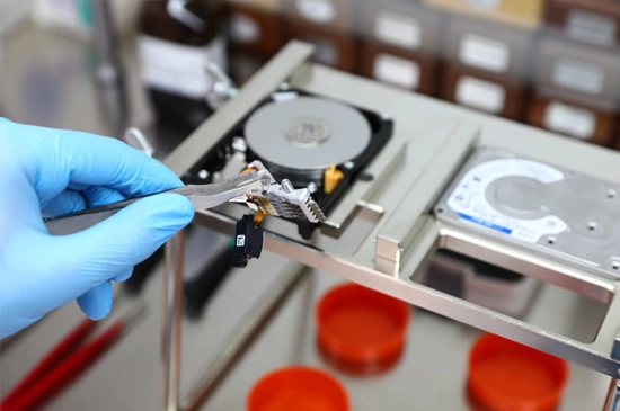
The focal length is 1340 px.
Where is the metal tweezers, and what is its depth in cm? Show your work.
Location: (189, 191)
Endpoints: (45, 225), (266, 182)
Span in the image = √((266 − 45)² + (225 − 182)²) = 225 px
Actual span ≈ 10.5 cm
Distance from the camera = focal length × actual span ÷ span in the image = 1340 × 10.5 ÷ 225 = 62.5 cm
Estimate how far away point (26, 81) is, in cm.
104.6
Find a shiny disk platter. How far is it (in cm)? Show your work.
Location: (306, 136)
Endpoints: (246, 139), (370, 133)
Span in the image = √((370 − 246)² + (139 − 133)²) = 124 px
Actual span ≈ 6.4 cm
Distance from the camera = focal length × actual span ÷ span in the image = 1340 × 6.4 ÷ 124 = 69.2 cm
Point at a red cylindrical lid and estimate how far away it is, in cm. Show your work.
Location: (361, 324)
Endpoints: (317, 314), (404, 336)
Span in the image = √((404 − 317)² + (336 − 314)²) = 90 px
Actual span ≈ 5.5 cm
Distance from the camera = focal length × actual span ÷ span in the image = 1340 × 5.5 ÷ 90 = 81.9 cm
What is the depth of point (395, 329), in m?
0.82
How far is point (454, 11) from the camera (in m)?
0.89
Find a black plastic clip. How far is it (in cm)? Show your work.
Location: (247, 241)
Endpoints: (242, 267), (250, 215)
Span in the image = √((250 − 242)² + (267 − 215)²) = 53 px
Actual span ≈ 2.4 cm
Distance from the camera = focal length × actual span ÷ span in the image = 1340 × 2.4 ÷ 53 = 60.7 cm
